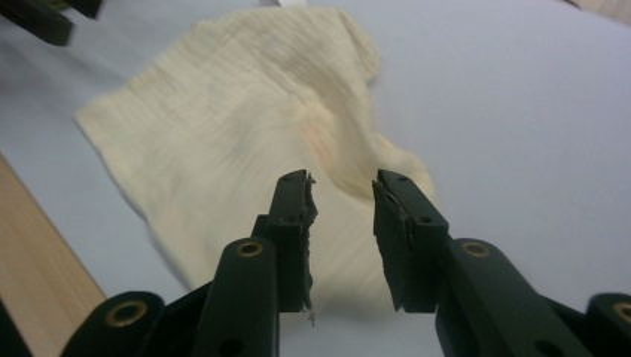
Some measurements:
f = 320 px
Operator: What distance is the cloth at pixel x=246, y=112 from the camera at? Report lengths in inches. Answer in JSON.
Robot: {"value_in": 10.6}
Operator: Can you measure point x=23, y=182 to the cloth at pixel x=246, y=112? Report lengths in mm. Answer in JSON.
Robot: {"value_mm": 170}
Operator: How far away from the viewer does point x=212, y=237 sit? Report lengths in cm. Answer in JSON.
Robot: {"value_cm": 21.6}
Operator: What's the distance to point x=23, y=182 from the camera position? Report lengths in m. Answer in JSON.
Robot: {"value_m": 0.234}
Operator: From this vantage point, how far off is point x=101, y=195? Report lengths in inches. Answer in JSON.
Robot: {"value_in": 9.1}
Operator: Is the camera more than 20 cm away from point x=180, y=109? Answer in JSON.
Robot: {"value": true}
